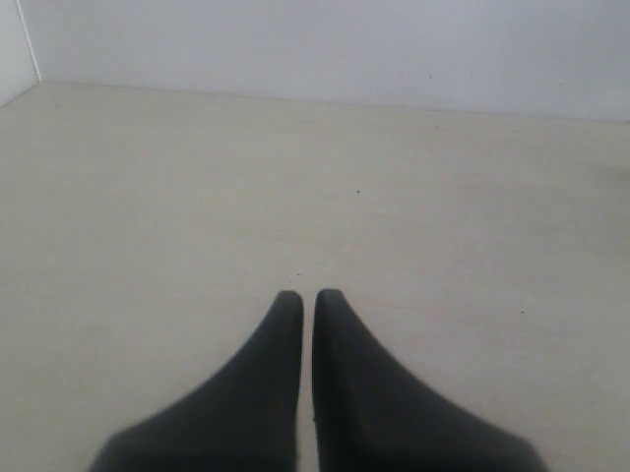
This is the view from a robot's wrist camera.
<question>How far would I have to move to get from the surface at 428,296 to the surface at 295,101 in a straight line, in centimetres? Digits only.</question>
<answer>38.5</answer>
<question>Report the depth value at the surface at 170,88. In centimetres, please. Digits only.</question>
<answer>66.5</answer>
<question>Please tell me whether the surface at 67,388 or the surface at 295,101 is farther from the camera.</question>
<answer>surface at 295,101</answer>
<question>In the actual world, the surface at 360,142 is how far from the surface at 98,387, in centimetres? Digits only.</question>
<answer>38.7</answer>
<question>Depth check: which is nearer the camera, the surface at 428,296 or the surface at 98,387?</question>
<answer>surface at 98,387</answer>
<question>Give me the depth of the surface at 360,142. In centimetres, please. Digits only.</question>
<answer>57.6</answer>
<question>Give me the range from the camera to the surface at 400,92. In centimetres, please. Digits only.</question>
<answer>64.2</answer>
